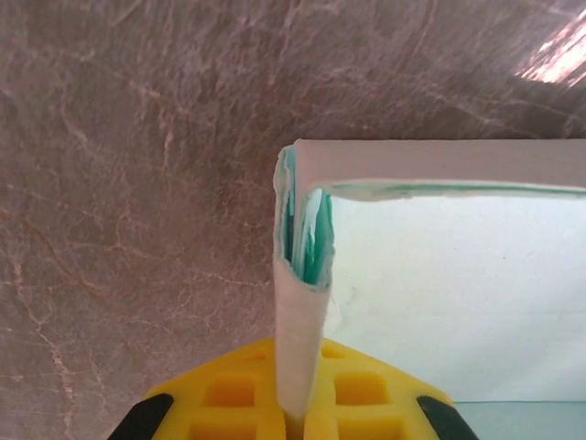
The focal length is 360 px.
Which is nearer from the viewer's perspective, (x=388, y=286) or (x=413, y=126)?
(x=413, y=126)

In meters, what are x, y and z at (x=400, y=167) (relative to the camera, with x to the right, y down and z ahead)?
(0.019, -0.009, 0.062)

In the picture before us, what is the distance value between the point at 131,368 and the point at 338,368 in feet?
0.277

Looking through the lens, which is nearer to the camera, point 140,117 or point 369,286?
point 140,117

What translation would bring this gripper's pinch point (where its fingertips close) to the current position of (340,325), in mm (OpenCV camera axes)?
(15, -2, 17)

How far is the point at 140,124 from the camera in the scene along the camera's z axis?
78 mm

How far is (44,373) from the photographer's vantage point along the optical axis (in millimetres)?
124

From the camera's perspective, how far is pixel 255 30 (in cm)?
6.8

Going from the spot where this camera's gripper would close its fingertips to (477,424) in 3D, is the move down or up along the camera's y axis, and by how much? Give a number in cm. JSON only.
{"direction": "down", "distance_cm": 4.1}

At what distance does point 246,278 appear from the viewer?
0.333ft

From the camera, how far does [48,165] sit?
0.083m

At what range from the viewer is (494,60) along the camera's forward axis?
0.234 ft

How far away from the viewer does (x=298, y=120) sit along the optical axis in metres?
0.078

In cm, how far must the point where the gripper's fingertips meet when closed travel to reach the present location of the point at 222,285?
2.8

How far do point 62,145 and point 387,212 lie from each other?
0.077 m

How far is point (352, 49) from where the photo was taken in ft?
0.230

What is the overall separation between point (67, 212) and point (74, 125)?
0.078ft

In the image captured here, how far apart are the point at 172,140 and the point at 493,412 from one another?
149 mm

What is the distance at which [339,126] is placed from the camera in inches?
3.09

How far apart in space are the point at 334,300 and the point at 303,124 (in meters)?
0.052

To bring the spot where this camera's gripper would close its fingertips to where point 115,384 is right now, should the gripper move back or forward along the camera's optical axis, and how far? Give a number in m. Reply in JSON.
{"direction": "forward", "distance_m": 0.034}

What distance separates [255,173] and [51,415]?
0.132 m

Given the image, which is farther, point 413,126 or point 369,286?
point 369,286

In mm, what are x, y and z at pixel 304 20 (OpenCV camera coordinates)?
(3, -38, 68)

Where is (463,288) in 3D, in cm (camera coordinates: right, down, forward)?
(5.2, 2.0, 10.6)
